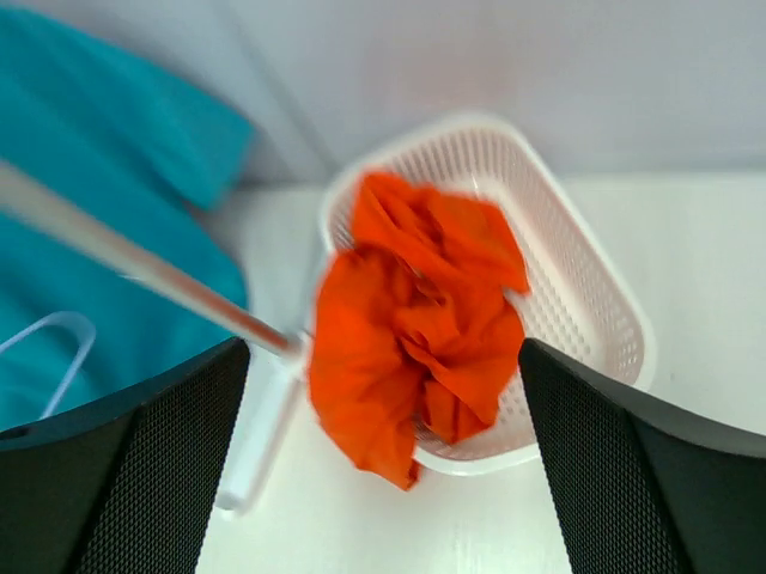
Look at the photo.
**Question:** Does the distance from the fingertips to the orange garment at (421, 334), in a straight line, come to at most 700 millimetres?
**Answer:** Yes

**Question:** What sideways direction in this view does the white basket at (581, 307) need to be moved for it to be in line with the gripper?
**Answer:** Left

